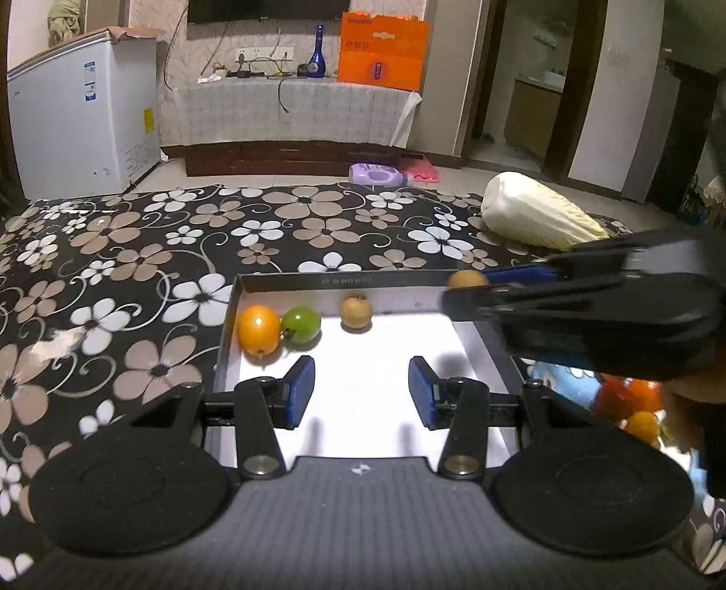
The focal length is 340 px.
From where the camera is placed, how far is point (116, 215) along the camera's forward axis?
1.209ft

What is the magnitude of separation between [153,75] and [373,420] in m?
2.145

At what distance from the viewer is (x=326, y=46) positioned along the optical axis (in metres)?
1.563

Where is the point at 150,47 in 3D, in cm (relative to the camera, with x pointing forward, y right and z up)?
(125.3, -118.1, 132.2)

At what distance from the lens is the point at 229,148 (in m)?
1.556

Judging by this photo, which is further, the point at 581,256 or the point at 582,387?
the point at 582,387

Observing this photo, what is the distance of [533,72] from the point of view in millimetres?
2686

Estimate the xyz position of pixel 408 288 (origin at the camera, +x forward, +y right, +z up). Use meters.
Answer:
(0.268, 0.036, -0.003)

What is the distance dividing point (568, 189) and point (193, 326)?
9.544 feet

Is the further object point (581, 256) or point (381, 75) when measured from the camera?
point (381, 75)

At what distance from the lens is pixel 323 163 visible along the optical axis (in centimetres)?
166.5

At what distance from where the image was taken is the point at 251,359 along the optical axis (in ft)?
0.745

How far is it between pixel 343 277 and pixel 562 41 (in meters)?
4.005

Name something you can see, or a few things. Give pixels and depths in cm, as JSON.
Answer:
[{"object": "floral cloth", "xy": [135, 253], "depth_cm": 31.0}, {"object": "cabbage", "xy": [537, 218], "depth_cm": 37.6}]

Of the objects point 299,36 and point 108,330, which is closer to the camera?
point 108,330

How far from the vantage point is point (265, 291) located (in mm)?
245

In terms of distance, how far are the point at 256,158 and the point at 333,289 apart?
1.594 m

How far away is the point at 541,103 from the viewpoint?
8.184ft
